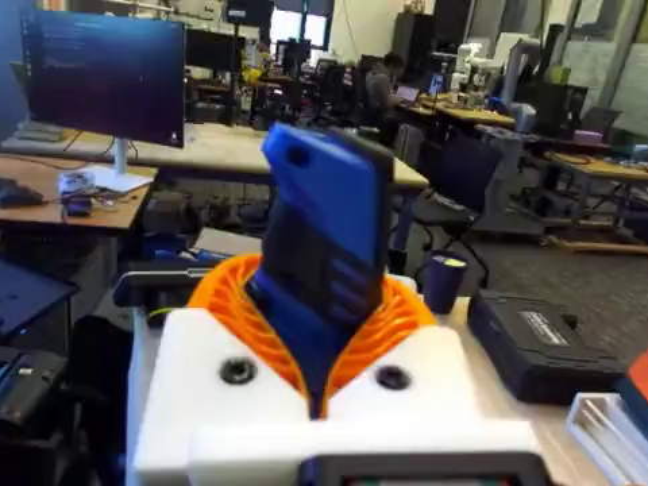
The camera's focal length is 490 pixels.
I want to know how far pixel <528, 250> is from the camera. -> 3.57 m.
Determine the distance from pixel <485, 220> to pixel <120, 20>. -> 2.92 m.
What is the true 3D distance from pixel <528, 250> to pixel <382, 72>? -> 2.17 m.
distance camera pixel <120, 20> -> 1.39 m.
